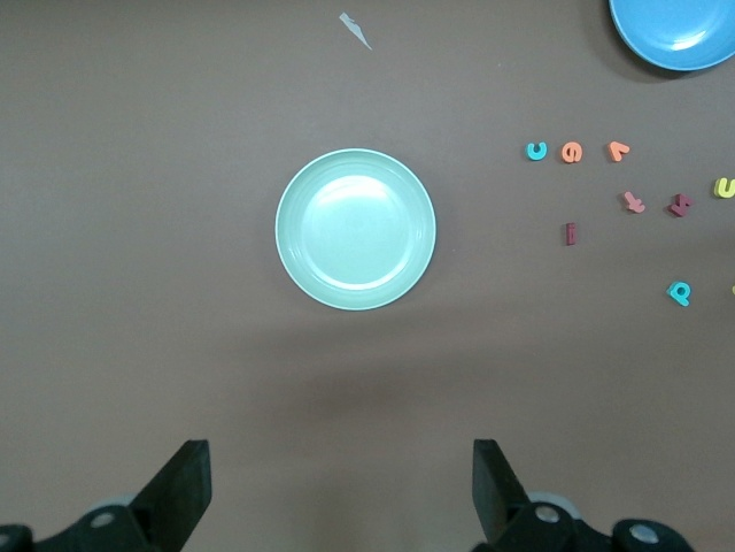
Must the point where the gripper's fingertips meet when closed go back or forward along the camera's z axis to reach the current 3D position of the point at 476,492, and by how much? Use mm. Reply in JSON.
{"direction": "back", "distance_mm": 19}

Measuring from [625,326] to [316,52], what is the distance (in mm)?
537

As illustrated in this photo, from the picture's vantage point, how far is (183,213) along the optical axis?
564 mm

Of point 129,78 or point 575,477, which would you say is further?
point 575,477

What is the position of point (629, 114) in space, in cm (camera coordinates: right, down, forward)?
(32.9, -21.2, 56.1)

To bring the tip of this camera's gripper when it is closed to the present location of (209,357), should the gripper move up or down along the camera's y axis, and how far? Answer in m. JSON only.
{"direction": "down", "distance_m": 0.039}

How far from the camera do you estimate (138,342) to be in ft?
1.920

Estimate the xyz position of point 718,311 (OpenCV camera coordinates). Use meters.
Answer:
(0.472, 0.041, 0.599)

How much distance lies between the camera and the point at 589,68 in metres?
0.552

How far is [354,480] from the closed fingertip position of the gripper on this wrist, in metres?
0.503

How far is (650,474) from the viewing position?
2.062ft

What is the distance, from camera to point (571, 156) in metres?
0.563

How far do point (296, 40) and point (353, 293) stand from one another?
1.043 ft

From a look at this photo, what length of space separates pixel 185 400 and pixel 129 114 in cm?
37.4

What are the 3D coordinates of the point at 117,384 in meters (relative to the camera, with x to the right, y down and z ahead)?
(-0.340, 0.139, 0.592)

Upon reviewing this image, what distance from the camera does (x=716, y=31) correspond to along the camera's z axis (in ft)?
1.785

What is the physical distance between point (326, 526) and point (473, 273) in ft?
1.346

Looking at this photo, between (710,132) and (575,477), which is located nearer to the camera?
(710,132)

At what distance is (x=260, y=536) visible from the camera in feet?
2.056

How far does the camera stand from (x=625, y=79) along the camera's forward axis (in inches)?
21.87

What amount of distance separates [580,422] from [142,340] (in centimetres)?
60.5

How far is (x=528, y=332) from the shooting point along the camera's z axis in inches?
23.49

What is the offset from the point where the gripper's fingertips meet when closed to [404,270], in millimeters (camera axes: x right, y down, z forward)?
(53, -75, 403)

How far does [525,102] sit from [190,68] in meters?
0.417
